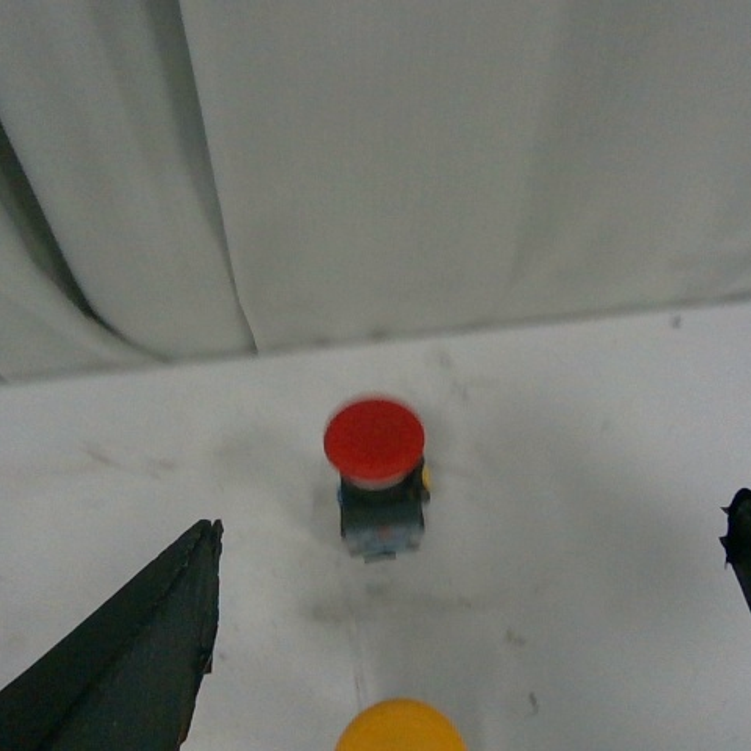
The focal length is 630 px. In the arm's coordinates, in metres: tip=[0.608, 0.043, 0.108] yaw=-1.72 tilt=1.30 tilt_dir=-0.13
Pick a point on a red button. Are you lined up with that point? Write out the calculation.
Red button: at (374, 470)
Spot straight below the gripper: (439, 719)
Offset right in the image: about -0.022 m
Offset up in the image: about 0.083 m
Image right, in the arm's axes = (cos(yaw), sin(yaw)) = (cos(-1.72), sin(-1.72)) = (-0.149, -0.989)
Image up, in the arm's axes = (-sin(yaw), cos(yaw)) = (0.989, -0.149)
Move = offset right * image right + offset up * image up = -0.022 * (-0.149, -0.989) + 0.083 * (0.989, -0.149) = (0.085, 0.009) m
New position = tip + move = (0.608, 0.043) + (0.085, 0.009) = (0.693, 0.052) m
Length of the move = sqrt(0.085^2 + 0.009^2) = 0.085 m
Lined up (within 0.02 m)? 0.085 >= 0.02, so no
